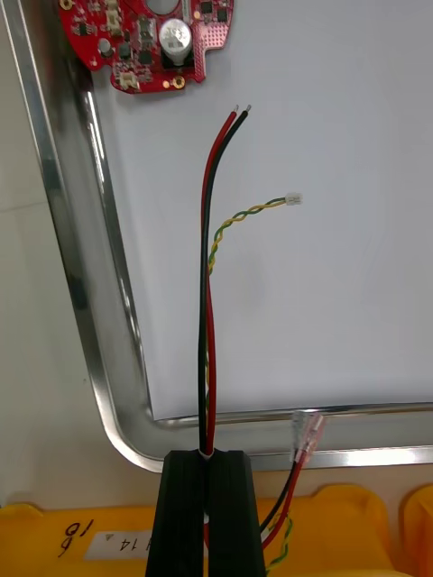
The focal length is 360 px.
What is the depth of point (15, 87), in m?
0.208
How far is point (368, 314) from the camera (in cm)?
20.7
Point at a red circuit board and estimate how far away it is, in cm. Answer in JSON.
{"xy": [86, 27], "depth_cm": 18.3}
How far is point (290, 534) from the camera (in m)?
0.214
